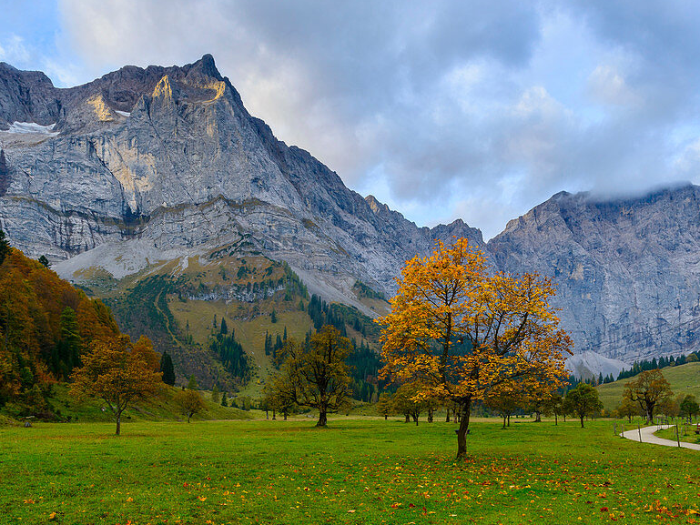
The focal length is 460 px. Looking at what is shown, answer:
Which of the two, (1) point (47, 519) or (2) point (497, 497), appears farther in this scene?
(2) point (497, 497)

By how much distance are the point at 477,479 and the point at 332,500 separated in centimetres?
886

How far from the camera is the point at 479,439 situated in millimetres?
54708

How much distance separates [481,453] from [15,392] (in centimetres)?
6576

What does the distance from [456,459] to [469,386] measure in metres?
6.23

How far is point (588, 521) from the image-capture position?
14.8 m

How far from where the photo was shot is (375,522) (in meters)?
15.2

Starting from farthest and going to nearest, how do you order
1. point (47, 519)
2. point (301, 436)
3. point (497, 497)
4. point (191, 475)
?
point (301, 436) > point (191, 475) > point (497, 497) > point (47, 519)

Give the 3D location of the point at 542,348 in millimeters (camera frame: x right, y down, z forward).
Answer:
(12093, 5452, 28397)

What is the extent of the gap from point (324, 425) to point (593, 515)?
62527 millimetres

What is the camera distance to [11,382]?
67154 mm

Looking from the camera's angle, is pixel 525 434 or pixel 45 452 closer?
pixel 45 452

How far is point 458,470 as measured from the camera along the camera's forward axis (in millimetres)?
25848

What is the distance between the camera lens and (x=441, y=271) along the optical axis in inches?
1174

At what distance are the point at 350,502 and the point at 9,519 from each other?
38.3 feet

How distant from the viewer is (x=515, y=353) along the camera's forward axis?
95.2ft

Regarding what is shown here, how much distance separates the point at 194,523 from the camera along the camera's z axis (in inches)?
599

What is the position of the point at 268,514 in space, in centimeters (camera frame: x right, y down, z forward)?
(-289, 904, 1640)

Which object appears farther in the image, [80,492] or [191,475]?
[191,475]

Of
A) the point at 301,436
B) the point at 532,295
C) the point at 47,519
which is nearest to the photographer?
the point at 47,519

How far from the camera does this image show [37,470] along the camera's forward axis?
937 inches

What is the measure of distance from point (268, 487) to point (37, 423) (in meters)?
58.8

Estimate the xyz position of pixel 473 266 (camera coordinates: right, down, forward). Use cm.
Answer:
(854, 29, 3120)
